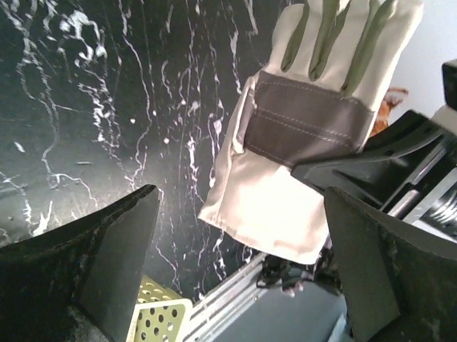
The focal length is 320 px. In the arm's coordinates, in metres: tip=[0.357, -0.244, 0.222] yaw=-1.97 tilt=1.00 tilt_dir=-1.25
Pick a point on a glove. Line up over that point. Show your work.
Glove: at (308, 107)
Where the gripper would land: (67, 131)
Error right in the picture: about 0.132 m
Error up in the picture: about 0.022 m
Picture right, in the arm's axes = (cos(yaw), sin(yaw)) = (cos(-1.97), sin(-1.97)) = (-0.389, -0.921)
Picture up, in the arm's axes = (-sin(yaw), cos(yaw)) = (0.921, -0.389)
Move = error right * picture right + error up * picture up = 0.132 * (-0.389, -0.921) + 0.022 * (0.921, -0.389) = (-0.031, -0.130) m
New position = tip + move = (0.357, -0.244) + (-0.031, -0.130) = (0.326, -0.374) m
Length of the move = sqrt((-0.031)^2 + (-0.130)^2) = 0.134 m
Lined up before the move (within 0.02 m)? 0.134 >= 0.02, so no
